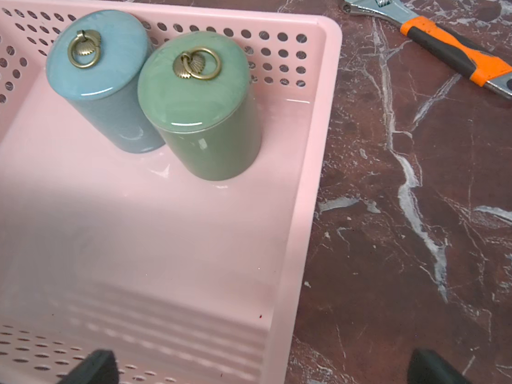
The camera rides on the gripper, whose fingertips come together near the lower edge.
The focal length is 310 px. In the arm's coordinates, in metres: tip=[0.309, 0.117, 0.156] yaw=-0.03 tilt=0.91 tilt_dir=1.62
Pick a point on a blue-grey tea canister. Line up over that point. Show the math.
Blue-grey tea canister: pixel (98, 54)
Spot straight below the gripper: (274, 358)
Offset right in the image ~ -0.120 m
Offset up in the image ~ 0.176 m
Image right, in the arm's axes = (cos(yaw), sin(yaw)) = (cos(-0.03), sin(-0.03)) = (1.000, -0.030)
Image up, in the arm's axes = (-sin(yaw), cos(yaw)) = (0.030, 1.000)
Move = offset right * image right + offset up * image up = -0.120 * (1.000, -0.030) + 0.176 * (0.030, 1.000) = (-0.115, 0.180) m
Goal = tip + move = (0.309, 0.117) + (-0.115, 0.180) = (0.194, 0.297) m
Length of the move = sqrt((-0.115)**2 + 0.180**2) = 0.214 m
Lined up to begin with (within 0.02 m)? 0.214 >= 0.02, so no
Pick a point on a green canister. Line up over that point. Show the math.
Green canister: pixel (193, 89)
Spot straight below the gripper: (274, 358)
Offset right in the image ~ -0.050 m
Offset up in the image ~ 0.146 m
Image right, in the arm's axes = (cos(yaw), sin(yaw)) = (cos(-0.03), sin(-0.03)) = (1.000, -0.030)
Image up, in the arm's axes = (-sin(yaw), cos(yaw)) = (0.030, 1.000)
Move = offset right * image right + offset up * image up = -0.050 * (1.000, -0.030) + 0.146 * (0.030, 1.000) = (-0.046, 0.147) m
Goal = tip + move = (0.309, 0.117) + (-0.046, 0.147) = (0.263, 0.264) m
Length of the move = sqrt((-0.046)**2 + 0.147**2) = 0.154 m
Lined up to begin with (within 0.02 m)? 0.154 >= 0.02, so no
